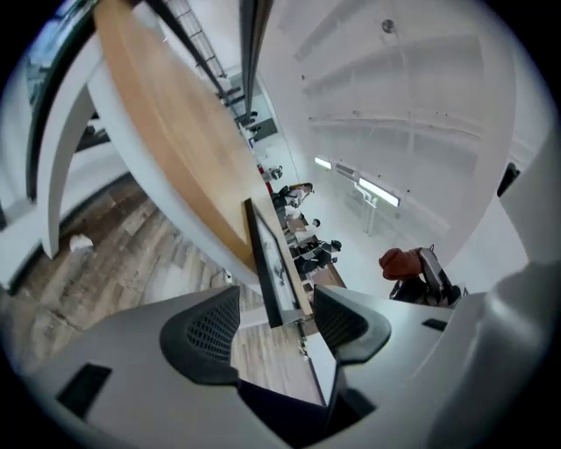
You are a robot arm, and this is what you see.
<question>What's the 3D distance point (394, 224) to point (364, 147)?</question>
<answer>226 cm.</answer>
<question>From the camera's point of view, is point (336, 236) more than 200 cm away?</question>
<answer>Yes.</answer>
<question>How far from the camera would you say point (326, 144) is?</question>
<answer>486 cm.</answer>
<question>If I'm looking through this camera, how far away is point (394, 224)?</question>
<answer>287 cm.</answer>
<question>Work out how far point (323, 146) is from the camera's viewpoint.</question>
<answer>521 cm.</answer>
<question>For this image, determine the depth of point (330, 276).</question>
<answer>335 cm.</answer>
